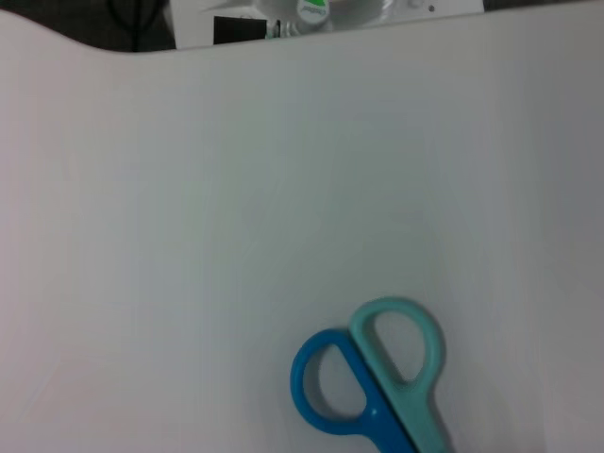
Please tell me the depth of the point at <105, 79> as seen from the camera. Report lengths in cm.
20 centimeters
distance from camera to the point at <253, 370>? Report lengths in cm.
20 centimeters
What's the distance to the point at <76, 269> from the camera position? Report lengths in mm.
196 millimeters
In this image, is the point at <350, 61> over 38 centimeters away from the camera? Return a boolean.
False
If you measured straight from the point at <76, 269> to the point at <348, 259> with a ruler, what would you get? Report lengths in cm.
9 centimeters
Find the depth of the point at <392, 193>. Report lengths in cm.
20 centimeters
